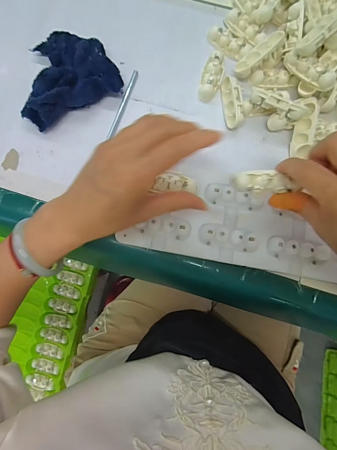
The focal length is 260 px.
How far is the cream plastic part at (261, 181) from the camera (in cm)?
24.6
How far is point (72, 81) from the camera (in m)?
0.30
